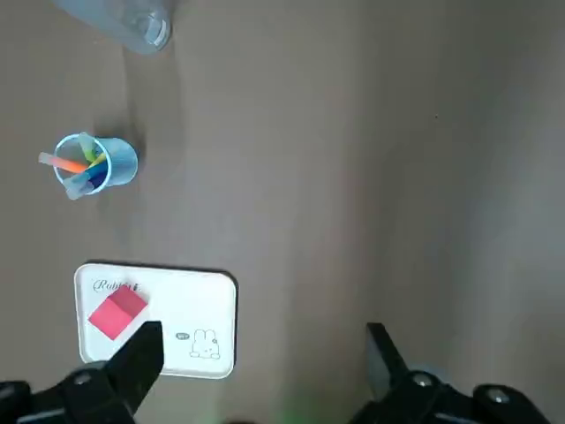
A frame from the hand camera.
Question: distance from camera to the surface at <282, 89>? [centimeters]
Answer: It's about 56.8 cm away.

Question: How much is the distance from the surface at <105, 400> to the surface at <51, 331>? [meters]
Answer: Approximately 0.741 m.

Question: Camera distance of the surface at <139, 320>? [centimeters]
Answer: Depth: 65.6 cm.

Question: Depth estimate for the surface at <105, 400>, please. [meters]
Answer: I'd say 0.082 m.

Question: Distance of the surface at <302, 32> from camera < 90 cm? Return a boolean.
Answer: True

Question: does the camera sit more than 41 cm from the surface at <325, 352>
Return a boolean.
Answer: True

